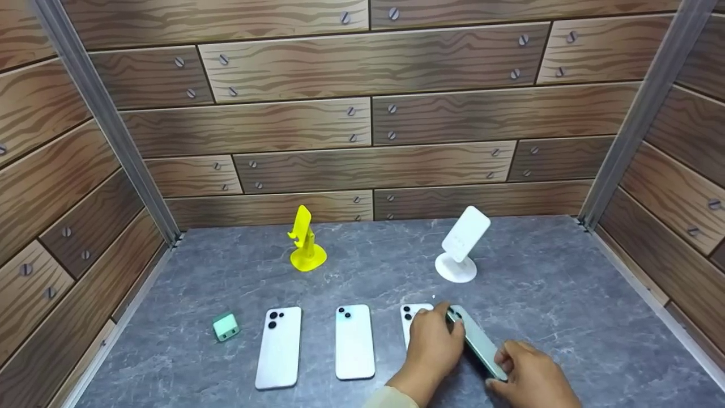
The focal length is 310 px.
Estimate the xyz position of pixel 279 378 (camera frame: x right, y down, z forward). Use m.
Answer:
(-0.127, 0.325, 0.550)

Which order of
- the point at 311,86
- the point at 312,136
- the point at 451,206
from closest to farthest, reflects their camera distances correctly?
1. the point at 311,86
2. the point at 312,136
3. the point at 451,206

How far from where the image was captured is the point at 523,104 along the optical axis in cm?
69.7

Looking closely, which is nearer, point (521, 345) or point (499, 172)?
point (521, 345)

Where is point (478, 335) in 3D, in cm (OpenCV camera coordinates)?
(23.8, 25.8, 57.5)

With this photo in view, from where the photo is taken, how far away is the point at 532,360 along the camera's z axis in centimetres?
45.1

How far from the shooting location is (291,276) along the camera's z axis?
29.16 inches

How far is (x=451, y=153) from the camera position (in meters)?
0.775

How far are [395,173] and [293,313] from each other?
0.417m

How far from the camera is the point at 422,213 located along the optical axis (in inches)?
34.50

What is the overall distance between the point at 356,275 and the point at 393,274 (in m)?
0.087

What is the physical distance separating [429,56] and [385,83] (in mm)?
103

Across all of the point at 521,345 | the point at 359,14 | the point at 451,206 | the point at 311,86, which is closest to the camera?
the point at 521,345

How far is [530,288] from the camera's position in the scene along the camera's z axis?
67.8 cm

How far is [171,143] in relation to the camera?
759mm

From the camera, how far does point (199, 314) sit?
673 millimetres

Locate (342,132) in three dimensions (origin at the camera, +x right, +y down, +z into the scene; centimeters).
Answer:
(-2.0, -15.5, 73.4)

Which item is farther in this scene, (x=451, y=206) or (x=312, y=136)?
(x=451, y=206)

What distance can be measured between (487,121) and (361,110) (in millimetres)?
296

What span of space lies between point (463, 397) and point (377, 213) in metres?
0.477

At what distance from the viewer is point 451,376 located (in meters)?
0.545

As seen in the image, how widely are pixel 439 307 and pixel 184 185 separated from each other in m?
0.712

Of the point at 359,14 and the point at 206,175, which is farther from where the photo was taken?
the point at 206,175
